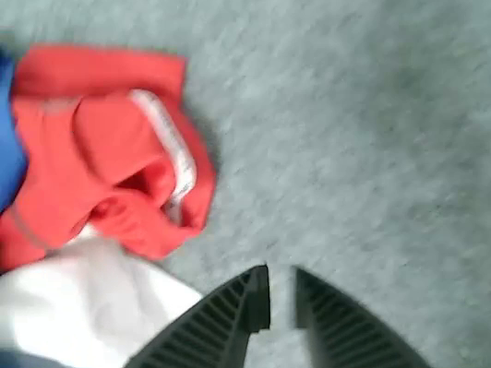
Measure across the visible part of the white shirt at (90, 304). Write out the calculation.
Physical size ~ 7.3 cm
Endpoints: (57, 362), (122, 250)
Size in pixels = sqrt((122 - 57)**2 + (362 - 250)**2) = 129 px
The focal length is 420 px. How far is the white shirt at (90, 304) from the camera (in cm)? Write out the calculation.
Distance from the camera = focal length * physical size / size in pixels = 420 * 7.3 / 129 = 23.8 cm
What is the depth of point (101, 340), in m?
0.226
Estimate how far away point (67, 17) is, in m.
0.272
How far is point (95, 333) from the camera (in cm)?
22.6
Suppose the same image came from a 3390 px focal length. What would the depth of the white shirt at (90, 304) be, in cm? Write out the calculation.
Distance from the camera = focal length * physical size / size in pixels = 3390 * 7.3 / 129 = 191.8 cm
